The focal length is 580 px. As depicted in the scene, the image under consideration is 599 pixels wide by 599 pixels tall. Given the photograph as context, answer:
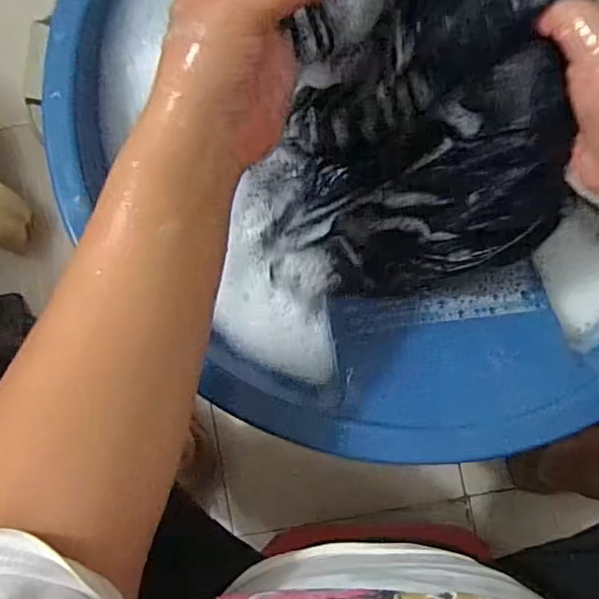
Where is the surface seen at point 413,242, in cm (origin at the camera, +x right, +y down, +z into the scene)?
(7.6, -3.5, 39.4)

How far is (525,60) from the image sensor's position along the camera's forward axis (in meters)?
0.311

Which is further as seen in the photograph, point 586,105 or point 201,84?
point 586,105

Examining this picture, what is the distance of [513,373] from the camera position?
389 mm

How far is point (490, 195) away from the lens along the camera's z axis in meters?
0.351

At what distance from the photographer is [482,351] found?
399 mm

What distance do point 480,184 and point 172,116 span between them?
0.600 feet

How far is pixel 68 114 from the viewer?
1.352ft

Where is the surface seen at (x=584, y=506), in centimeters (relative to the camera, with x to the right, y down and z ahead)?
(30.3, 22.2, 59.2)

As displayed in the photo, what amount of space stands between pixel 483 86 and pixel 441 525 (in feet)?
1.859

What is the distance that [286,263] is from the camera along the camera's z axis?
429mm

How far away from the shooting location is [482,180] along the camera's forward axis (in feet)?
1.150

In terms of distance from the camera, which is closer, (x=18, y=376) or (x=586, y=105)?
(x=18, y=376)

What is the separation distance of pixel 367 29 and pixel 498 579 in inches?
12.33

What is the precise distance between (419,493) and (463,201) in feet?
1.584

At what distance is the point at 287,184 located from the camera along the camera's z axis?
46.2 centimetres

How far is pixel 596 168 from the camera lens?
316 millimetres

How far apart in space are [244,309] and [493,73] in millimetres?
224

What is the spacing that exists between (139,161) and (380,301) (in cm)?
20.5

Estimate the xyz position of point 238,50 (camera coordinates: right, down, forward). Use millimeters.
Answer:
(-27, -106, 270)
